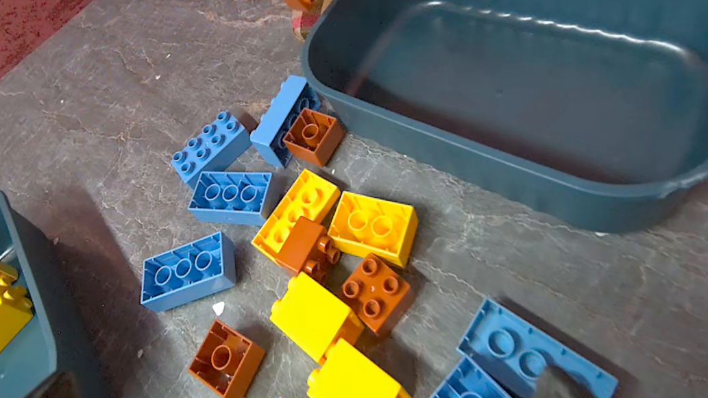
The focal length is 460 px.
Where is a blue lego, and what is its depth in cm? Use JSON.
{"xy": [504, 342], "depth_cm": 23.7}
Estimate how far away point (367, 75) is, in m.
0.382
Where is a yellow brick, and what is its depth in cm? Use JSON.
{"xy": [354, 391], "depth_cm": 22.9}
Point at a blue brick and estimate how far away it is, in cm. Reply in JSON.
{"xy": [193, 271], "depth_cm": 32.1}
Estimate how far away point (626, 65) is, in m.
0.301
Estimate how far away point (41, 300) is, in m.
0.293
